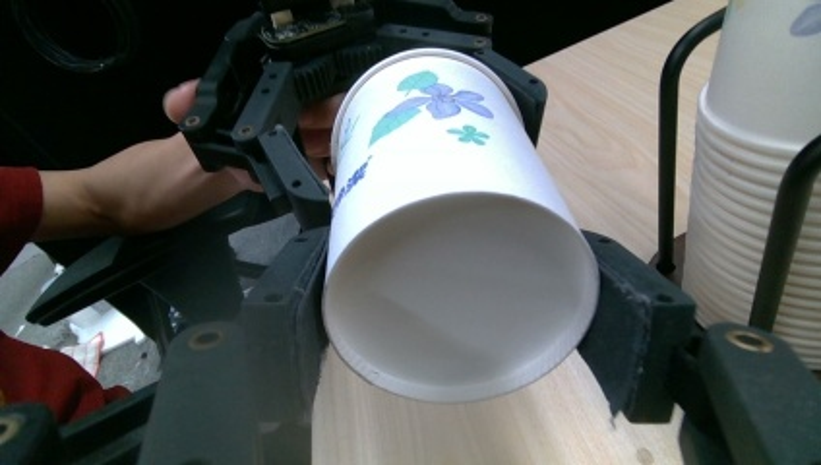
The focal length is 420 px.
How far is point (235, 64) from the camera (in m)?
0.16
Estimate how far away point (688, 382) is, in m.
0.06
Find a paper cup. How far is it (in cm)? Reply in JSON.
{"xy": [463, 276], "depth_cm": 6.6}
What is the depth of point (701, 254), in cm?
16.8
